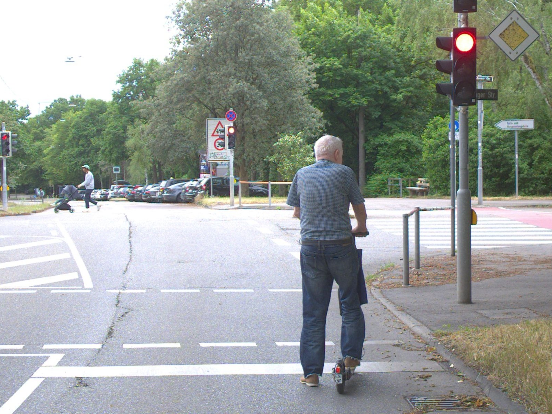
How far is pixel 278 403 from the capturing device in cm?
826

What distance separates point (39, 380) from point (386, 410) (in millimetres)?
2704

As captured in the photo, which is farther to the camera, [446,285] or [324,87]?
[324,87]

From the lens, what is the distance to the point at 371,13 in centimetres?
6183

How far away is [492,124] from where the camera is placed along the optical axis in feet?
154

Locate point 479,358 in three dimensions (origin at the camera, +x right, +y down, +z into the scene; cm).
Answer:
(157, 116, 908)

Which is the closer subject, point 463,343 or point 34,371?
point 34,371

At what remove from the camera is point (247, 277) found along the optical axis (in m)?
17.4

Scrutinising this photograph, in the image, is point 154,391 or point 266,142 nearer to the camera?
point 154,391

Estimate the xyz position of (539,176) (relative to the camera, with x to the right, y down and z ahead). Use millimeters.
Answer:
(9931, -1143, 44407)

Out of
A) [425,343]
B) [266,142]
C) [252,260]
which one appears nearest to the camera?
[425,343]

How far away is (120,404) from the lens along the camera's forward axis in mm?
8087

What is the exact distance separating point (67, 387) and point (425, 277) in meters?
9.22

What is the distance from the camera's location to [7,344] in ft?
36.0

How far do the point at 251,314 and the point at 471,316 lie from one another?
2442 mm

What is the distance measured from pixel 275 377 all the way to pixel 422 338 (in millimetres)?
2553

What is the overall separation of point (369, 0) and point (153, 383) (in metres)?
64.4

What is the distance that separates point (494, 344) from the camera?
9.49 metres

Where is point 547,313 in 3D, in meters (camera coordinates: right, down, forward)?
(2.85, 1.10, 12.37)

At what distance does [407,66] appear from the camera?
206ft

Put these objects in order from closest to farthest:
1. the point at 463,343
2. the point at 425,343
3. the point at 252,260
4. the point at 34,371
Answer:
the point at 34,371
the point at 463,343
the point at 425,343
the point at 252,260

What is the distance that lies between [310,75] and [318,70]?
356cm

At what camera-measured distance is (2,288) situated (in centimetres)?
1579
